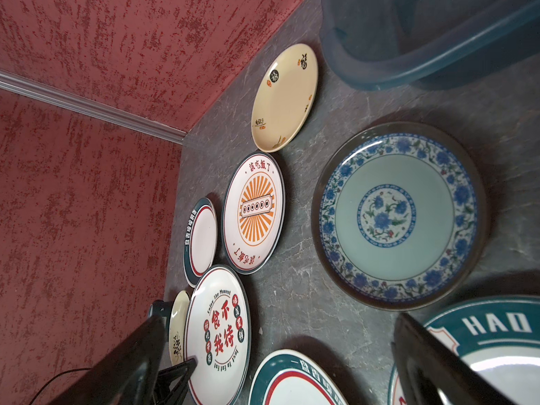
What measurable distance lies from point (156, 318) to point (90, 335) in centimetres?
77.0

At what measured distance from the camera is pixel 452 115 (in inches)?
7.14

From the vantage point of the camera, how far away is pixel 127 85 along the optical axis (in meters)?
0.637

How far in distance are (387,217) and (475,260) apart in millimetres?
70

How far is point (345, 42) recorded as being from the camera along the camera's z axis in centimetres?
17.9

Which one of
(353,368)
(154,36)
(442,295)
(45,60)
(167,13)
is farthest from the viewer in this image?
(45,60)

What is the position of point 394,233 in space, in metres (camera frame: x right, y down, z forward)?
(0.109, 0.026, 0.202)

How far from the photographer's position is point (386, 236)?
0.207 m

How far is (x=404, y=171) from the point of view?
0.661 ft

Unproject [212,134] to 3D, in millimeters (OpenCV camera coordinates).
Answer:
(-148, -165, 605)

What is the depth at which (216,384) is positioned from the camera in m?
0.383

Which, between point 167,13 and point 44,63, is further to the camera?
point 44,63

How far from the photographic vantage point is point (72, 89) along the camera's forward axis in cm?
66.0

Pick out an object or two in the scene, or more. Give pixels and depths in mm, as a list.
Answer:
- plastic bin (433,62): 119 mm
- small teal patterned plate (396,215): 202 mm

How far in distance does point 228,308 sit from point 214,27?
0.501 meters

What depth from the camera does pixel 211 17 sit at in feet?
1.437

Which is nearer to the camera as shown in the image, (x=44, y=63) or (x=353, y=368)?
(x=353, y=368)

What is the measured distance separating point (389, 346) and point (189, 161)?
0.689 meters
